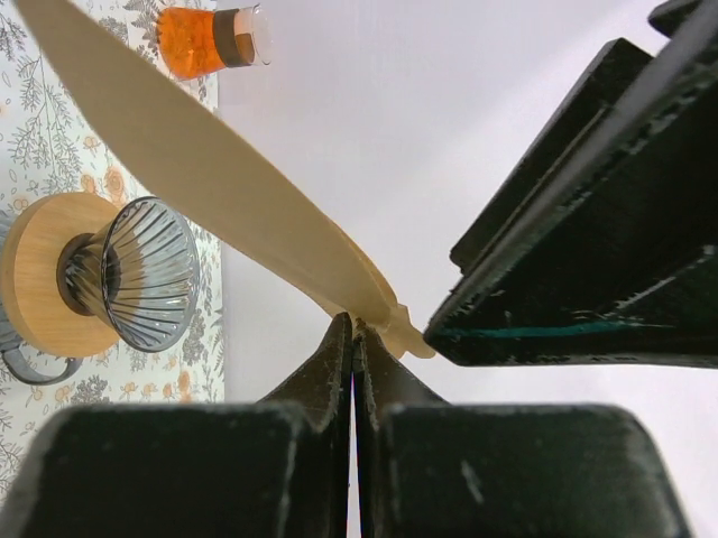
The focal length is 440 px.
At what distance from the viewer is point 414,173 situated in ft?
2.239

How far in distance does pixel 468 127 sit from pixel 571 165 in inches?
24.81

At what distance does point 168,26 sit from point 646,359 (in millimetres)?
659

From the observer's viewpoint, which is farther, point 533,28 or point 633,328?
point 533,28

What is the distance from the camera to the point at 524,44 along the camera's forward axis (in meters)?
0.639

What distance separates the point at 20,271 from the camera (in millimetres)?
267

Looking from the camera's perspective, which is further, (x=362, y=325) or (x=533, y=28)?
(x=533, y=28)

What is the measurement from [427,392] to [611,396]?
0.715m

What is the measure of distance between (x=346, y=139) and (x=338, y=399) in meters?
0.660

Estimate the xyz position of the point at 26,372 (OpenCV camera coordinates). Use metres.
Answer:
(-0.264, 0.082, 0.347)

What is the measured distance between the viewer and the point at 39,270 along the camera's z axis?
280mm

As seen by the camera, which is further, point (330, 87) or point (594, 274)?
point (330, 87)

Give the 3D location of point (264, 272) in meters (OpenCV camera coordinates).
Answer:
(-0.155, 0.004, 0.735)

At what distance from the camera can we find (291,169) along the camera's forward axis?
716 mm

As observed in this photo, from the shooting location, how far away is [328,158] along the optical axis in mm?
704

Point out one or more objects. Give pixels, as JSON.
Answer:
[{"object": "brown paper coffee filter", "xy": [214, 168]}, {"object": "orange-filled glass", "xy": [214, 38]}]

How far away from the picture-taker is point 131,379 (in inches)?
20.48

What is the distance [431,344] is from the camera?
0.106m
